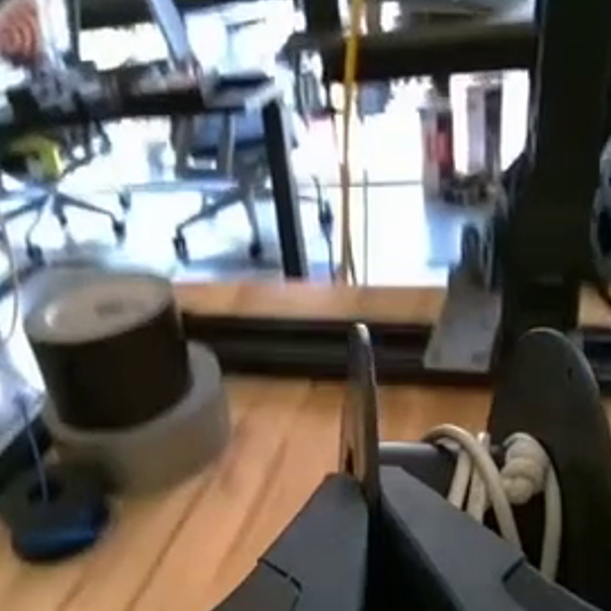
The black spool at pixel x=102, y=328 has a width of 0.098 meters.
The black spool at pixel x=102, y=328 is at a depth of 0.479 meters.
